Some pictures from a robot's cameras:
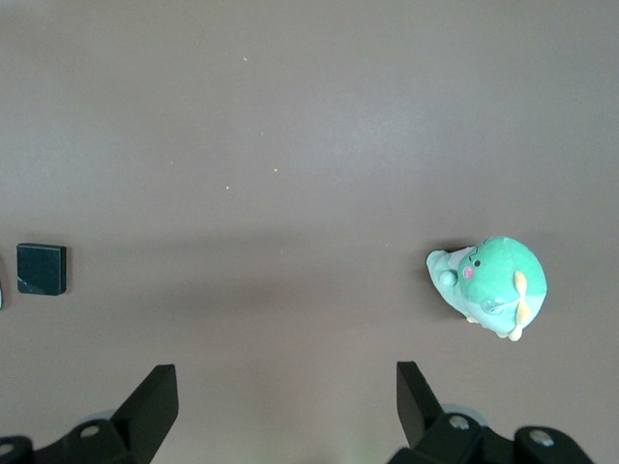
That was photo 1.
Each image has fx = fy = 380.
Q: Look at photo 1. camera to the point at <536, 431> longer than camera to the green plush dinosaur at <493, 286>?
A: No.
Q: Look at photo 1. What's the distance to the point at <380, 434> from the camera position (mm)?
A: 674 mm.
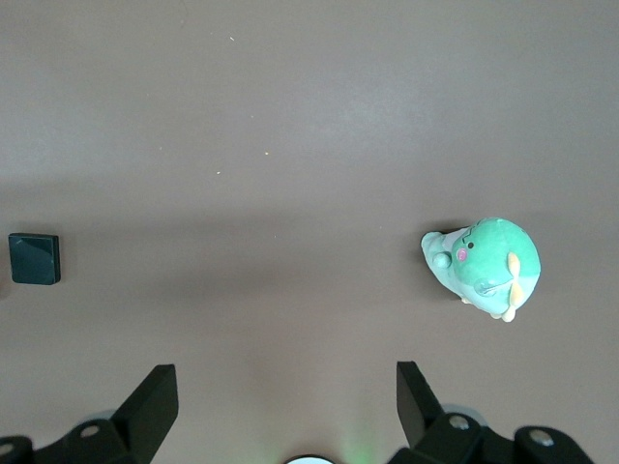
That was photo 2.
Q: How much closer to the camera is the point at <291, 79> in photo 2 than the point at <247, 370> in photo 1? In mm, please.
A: 87 mm.
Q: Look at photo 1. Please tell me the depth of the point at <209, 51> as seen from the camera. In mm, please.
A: 577 mm.
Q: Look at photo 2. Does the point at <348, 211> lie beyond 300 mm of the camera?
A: Yes.
